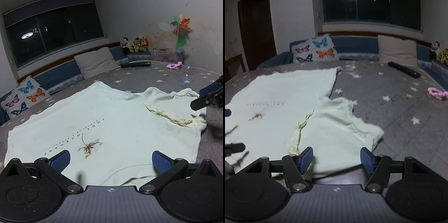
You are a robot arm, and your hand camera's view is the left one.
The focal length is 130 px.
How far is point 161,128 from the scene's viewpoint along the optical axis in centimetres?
20.6

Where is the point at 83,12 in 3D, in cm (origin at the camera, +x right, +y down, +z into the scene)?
(-60.9, -221.4, 216.7)

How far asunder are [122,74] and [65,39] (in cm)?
237.6

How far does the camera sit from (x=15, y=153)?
0.780 feet

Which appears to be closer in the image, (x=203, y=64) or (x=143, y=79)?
(x=143, y=79)

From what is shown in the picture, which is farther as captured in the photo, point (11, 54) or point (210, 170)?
point (11, 54)

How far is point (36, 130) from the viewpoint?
31.1cm

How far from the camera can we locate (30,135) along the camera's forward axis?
0.297m

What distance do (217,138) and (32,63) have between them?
261.6 centimetres

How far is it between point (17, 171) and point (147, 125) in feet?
0.673

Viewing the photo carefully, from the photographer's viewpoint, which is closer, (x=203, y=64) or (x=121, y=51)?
(x=203, y=64)

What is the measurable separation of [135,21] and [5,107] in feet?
7.500

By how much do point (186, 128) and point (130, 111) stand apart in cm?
12.6

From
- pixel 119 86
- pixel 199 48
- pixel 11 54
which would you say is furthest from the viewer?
pixel 11 54

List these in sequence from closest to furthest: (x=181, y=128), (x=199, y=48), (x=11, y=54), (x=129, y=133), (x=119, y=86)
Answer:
(x=181, y=128), (x=129, y=133), (x=119, y=86), (x=199, y=48), (x=11, y=54)

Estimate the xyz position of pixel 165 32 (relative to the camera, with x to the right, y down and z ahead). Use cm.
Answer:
(73.8, -111.5, 141.8)

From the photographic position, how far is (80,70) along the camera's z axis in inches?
70.11

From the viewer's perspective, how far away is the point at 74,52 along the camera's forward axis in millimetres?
2293

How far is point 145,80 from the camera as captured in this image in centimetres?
42.1

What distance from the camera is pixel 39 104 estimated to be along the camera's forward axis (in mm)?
489

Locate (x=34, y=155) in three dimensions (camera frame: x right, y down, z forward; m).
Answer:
(-0.162, 0.090, 0.222)

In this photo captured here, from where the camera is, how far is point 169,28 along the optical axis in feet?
4.357

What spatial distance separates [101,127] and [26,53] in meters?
2.611
